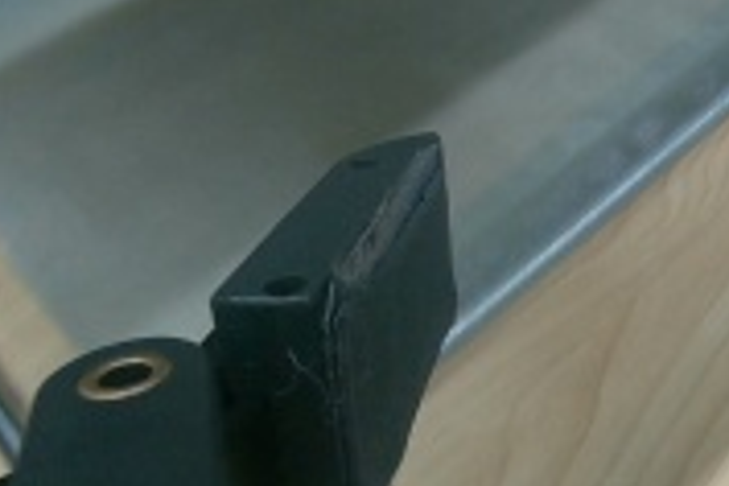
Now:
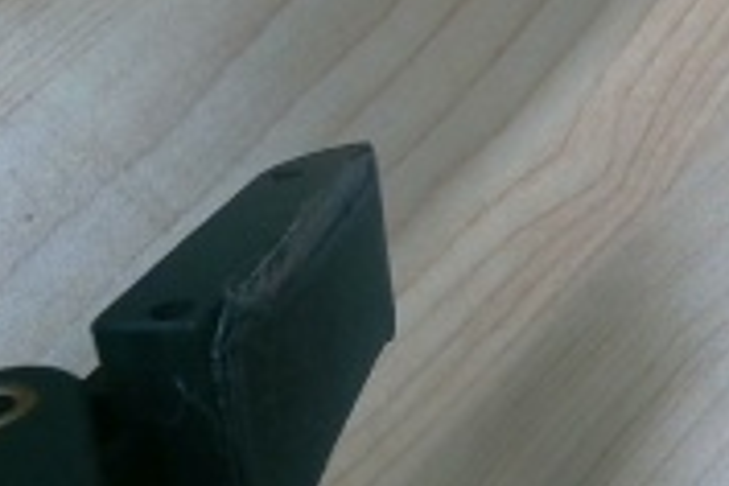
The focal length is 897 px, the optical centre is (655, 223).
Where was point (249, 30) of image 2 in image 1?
out of view
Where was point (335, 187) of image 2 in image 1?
on the gripper
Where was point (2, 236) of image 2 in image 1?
out of view
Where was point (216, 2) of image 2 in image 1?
out of view
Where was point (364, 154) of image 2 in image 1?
on the gripper
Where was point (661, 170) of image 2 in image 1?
out of view
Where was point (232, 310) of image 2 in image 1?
on the gripper
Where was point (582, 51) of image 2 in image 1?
out of view
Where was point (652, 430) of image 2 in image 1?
out of view
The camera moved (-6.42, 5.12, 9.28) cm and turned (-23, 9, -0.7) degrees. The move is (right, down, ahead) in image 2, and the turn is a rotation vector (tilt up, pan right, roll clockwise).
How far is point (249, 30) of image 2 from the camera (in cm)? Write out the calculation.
Match in image 1: out of view, so can't triangulate
Estimated depth: about 15.1 cm
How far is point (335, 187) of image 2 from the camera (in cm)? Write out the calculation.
Match in image 1: it moves with the camera, so can't triangulate
Estimated depth: about 9.3 cm
